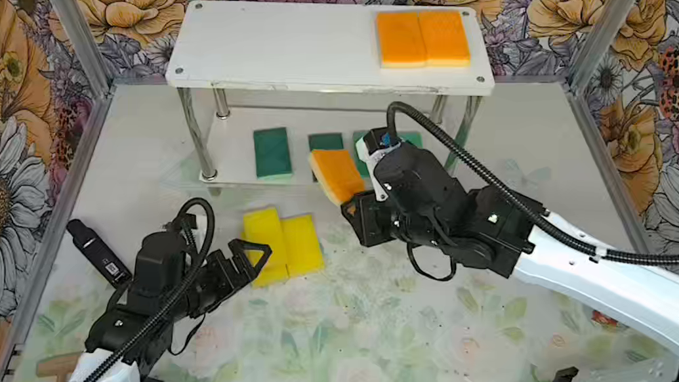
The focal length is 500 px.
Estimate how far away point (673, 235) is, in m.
0.951
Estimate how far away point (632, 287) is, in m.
0.441
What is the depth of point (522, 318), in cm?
86.4
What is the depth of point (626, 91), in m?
1.109
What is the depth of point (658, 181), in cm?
100.2
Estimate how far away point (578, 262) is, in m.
0.464
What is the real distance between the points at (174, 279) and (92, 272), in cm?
36.4
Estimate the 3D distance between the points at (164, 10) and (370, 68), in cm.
57.6
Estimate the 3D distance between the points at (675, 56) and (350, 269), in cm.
73.8
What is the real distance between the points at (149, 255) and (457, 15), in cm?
60.3
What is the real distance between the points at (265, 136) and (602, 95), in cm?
81.7
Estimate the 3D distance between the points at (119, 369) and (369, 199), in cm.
34.4
